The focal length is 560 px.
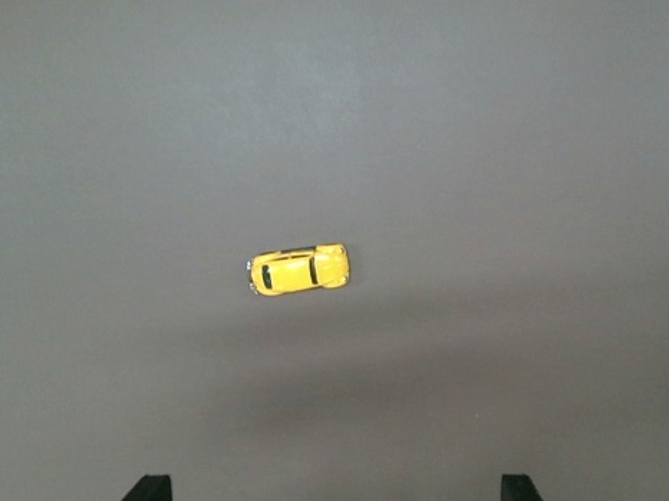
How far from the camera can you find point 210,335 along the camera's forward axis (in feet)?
2.093

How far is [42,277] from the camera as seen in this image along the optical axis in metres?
0.631

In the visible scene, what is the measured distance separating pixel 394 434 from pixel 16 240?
47.5cm

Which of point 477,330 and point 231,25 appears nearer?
point 231,25

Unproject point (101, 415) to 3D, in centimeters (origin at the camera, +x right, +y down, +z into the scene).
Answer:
(-26.8, 19.1, 65.1)

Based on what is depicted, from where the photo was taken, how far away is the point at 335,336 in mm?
637

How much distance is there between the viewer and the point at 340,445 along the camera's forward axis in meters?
0.653

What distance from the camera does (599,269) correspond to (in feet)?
2.040

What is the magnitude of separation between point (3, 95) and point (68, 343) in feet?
0.892

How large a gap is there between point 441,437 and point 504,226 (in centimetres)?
26.1

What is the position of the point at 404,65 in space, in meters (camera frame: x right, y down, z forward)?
(0.075, -0.197, 0.597)

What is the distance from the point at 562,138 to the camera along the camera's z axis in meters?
0.604

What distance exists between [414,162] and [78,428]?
49.0 cm

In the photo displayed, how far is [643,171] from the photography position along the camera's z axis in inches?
23.90

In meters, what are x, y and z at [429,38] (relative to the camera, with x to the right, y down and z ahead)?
(0.102, -0.225, 0.593)

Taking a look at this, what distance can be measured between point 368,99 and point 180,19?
0.689 ft

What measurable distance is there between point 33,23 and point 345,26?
318 mm

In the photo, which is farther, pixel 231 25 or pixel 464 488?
pixel 464 488

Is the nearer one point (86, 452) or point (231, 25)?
point (231, 25)

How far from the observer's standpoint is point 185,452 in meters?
0.656

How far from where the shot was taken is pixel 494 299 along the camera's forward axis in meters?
0.628
